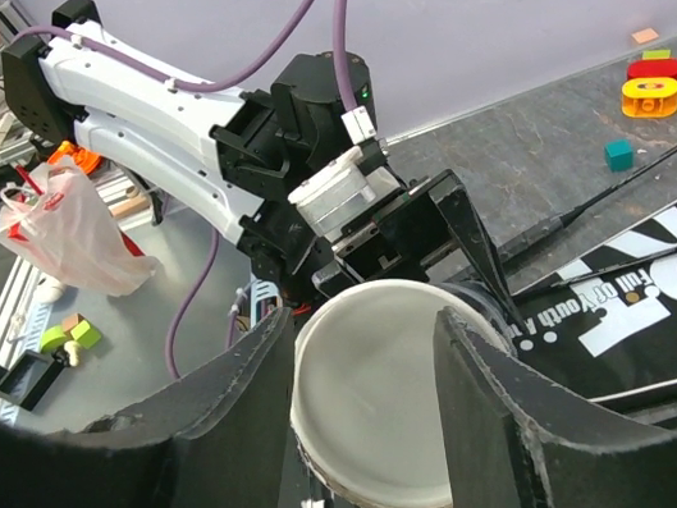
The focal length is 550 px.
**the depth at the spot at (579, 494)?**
Around 4.9 cm.

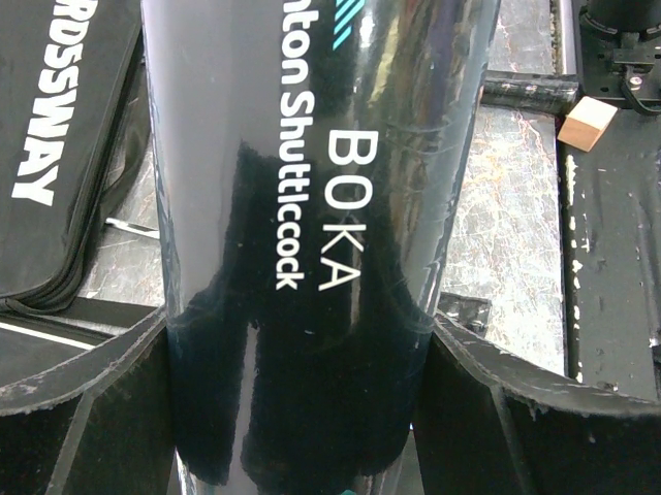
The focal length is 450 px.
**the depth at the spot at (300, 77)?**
Around 6.6 cm.

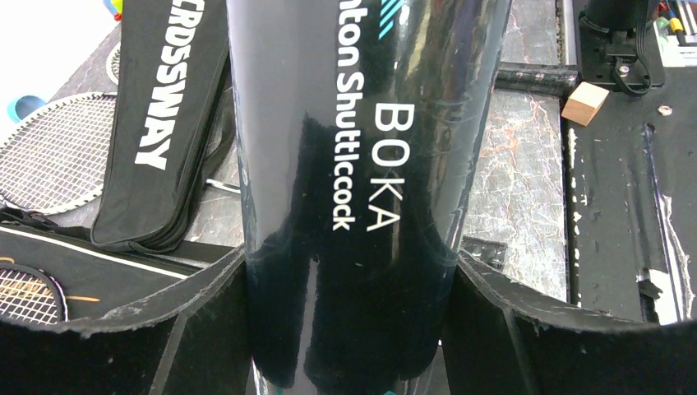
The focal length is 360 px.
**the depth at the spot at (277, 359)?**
Around 10.2 cm.

